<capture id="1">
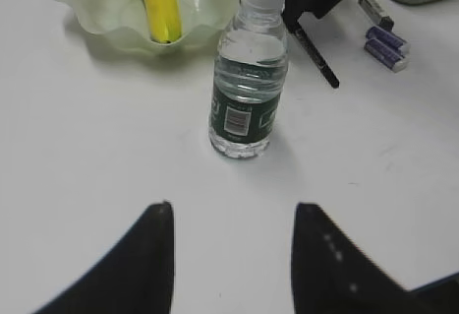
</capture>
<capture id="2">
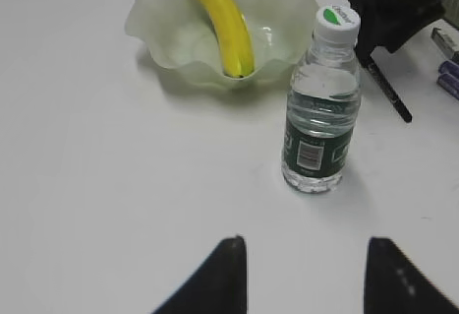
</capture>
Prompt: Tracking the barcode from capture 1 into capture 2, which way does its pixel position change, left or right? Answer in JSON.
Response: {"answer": "right"}

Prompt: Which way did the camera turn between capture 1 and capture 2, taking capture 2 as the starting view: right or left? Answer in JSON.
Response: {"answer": "right"}

